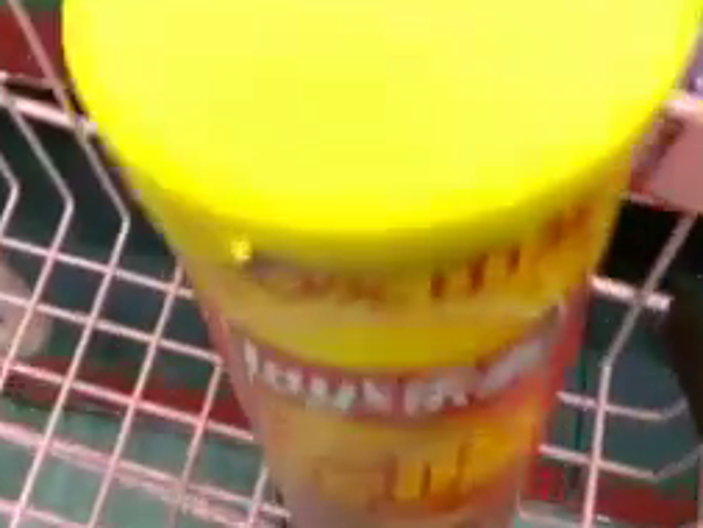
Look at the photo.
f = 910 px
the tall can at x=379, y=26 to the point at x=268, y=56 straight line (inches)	0.5
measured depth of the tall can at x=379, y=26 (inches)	4.2
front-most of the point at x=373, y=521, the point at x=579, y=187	point at x=579, y=187
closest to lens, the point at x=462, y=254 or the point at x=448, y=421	point at x=462, y=254
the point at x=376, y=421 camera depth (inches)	5.4
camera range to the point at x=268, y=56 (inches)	4.2
